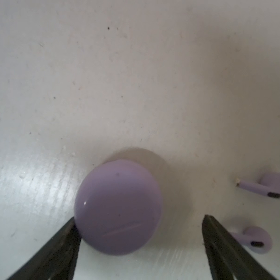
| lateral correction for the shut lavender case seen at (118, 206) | left |
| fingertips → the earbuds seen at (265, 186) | 8.2 cm |
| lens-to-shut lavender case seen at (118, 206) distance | 8.2 cm |
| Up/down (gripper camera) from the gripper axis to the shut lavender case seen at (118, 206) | up |
